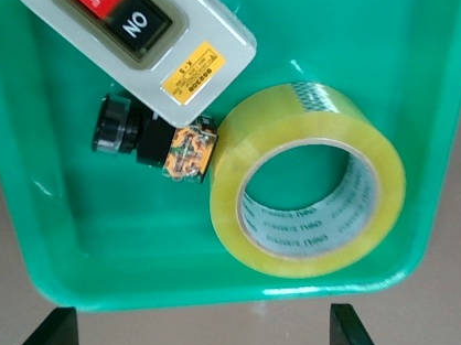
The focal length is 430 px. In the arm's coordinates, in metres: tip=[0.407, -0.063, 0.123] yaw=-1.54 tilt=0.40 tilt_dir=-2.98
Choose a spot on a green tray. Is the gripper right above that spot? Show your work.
Green tray: pixel (370, 12)
Spot straight below the gripper: (204, 179)
Offset right in the picture ≈ 0.097 m
Offset up in the picture ≈ 0.087 m
Picture right, in the arm's axes = (cos(yaw), sin(yaw)) = (cos(-1.54), sin(-1.54)) = (0.031, -1.000)
Picture up, in the arm's axes = (-sin(yaw), cos(yaw)) = (1.000, 0.031)
Move = offset right × picture right + offset up × picture up = 0.097 × (0.031, -1.000) + 0.087 × (1.000, 0.031) = (0.090, -0.094) m
Goal = tip + move = (0.407, -0.063) + (0.090, -0.094) = (0.497, -0.157) m
Length of the move = √(0.090² + (-0.094)²) = 0.130 m
Lined up (within 0.02 m)? 0.130 ≥ 0.02, so no
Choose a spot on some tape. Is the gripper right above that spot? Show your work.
Tape: pixel (313, 240)
Spot straight below the gripper: (204, 179)
Offset right in the picture ≈ 0.067 m
Offset up in the picture ≈ -0.046 m
Picture right, in the arm's axes = (cos(yaw), sin(yaw)) = (cos(-1.54), sin(-1.54)) = (0.031, -1.000)
Picture up, in the arm's axes = (-sin(yaw), cos(yaw)) = (1.000, 0.031)
Move = offset right × picture right + offset up × picture up = 0.067 × (0.031, -1.000) + (-0.046) × (1.000, 0.031) = (-0.044, -0.068) m
Goal = tip + move = (0.407, -0.063) + (-0.044, -0.068) = (0.363, -0.131) m
Length of the move = √((-0.044)² + (-0.068)²) = 0.081 m
Lined up (within 0.02 m)? 0.081 ≥ 0.02, so no
